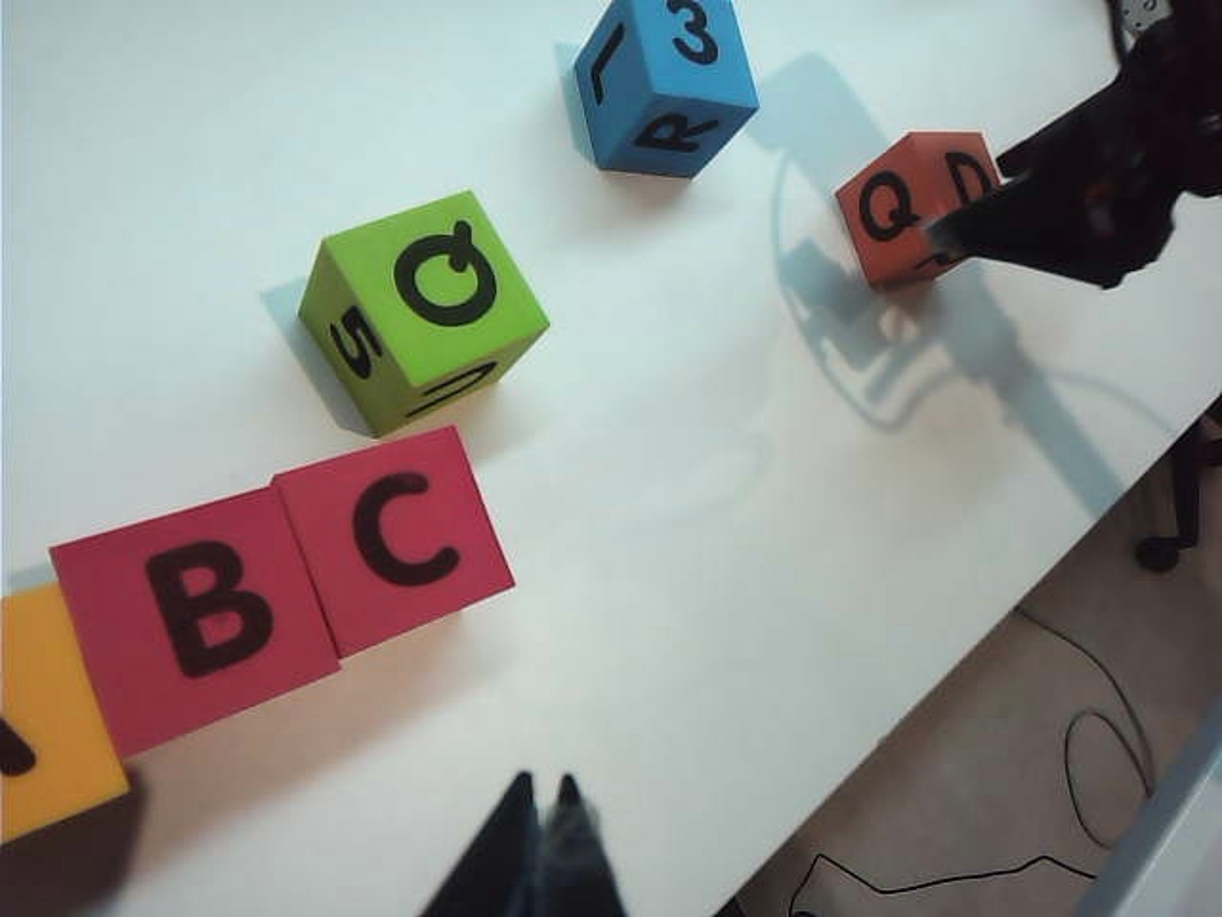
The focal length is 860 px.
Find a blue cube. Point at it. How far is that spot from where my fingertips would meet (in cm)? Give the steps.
Where the fingertips would meet: pixel (542, 808), depth ≈ 9.5 cm
Blue cube: pixel (663, 71), depth ≈ 32.8 cm
Forward = object depth - fingertip depth = 32.8 - 9.5 = 23.3 cm
Right of the fingertips ≈ 2.3 cm
Down from the fingertips ≈ -18.5 cm
Total distance = √(forward² + right² + down²) = √(23.3² + 2.3² + (-18.5)²) = 29.8 cm
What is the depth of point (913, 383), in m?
0.423
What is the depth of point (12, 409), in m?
0.243
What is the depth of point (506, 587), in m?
0.244
